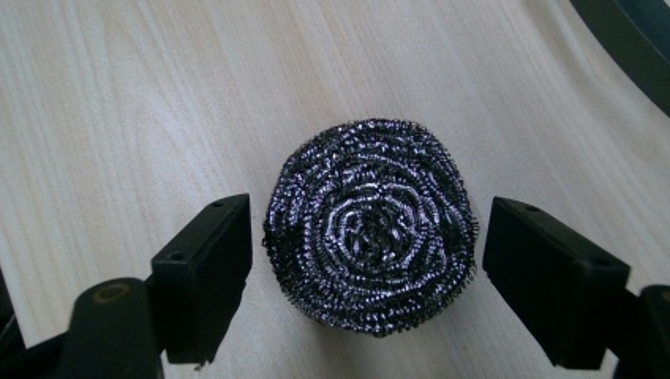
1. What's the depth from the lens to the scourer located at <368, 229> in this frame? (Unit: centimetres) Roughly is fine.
Estimated at 8 centimetres.
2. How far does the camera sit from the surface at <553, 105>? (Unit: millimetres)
It's roughly 124 millimetres from the lens.
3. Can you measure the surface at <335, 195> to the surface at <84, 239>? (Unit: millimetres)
About 103 millimetres apart.
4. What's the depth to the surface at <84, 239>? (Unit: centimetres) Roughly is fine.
About 13 centimetres from the camera.
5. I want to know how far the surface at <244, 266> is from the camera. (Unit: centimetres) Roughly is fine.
It's roughly 9 centimetres from the lens.
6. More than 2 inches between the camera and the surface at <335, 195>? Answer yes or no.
Yes.
